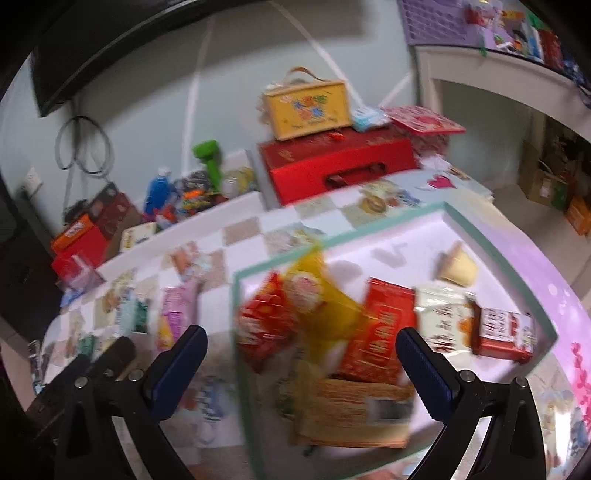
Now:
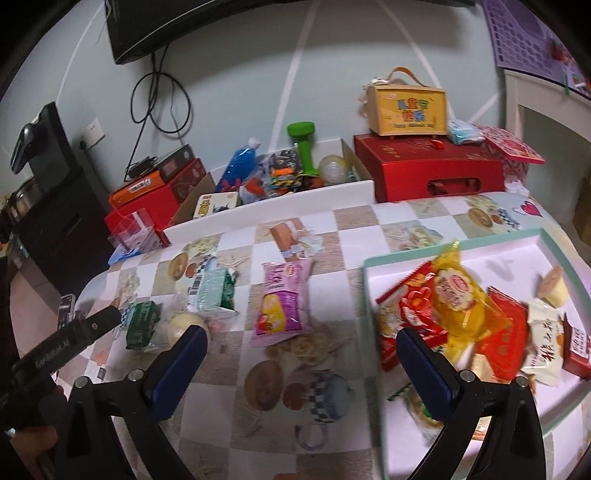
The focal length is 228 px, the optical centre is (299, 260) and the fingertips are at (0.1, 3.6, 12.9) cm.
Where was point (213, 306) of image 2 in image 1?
[129, 332]
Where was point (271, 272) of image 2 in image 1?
[164, 297]
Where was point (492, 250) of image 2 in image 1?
[379, 237]
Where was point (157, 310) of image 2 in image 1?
[97, 341]
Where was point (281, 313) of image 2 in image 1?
[170, 331]
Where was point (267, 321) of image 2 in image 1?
[162, 339]
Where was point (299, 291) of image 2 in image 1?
[183, 310]
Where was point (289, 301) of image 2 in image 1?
[175, 320]
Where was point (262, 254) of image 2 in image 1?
[165, 280]
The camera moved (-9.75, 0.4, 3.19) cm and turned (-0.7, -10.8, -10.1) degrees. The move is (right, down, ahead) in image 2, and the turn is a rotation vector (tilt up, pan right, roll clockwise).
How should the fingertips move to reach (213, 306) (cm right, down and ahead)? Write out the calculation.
In image 1: (129, 332)
Lens distortion: too large to triangulate
Estimated depth ≈ 24.2 cm
Right of the camera ≈ -9.7 cm
Down from the camera ≈ 5.2 cm
Offset = (right, down, depth) - fingertips = (-9.7, 5.2, 24.2) - (0.1, 3.6, 12.9) = (-9.8, 1.6, 11.3) cm
Would closing now pinch that exact spot? no
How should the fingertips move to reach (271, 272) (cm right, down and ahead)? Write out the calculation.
In image 1: (164, 297)
Lens distortion: too large to triangulate
Estimated depth ≈ 25.0 cm
Right of the camera = (x - centre x) · depth / focal length = (271 - 299) · 25.0 / 228 = -3.1 cm
Down from the camera = (y - centre y) · depth / focal length = (272 - 260) · 25.0 / 228 = 1.3 cm
Offset = (right, down, depth) - fingertips = (-3.1, 1.3, 25.0) - (0.1, 3.6, 12.9) = (-3.2, -2.3, 12.1) cm
Would closing now pinch that exact spot? no
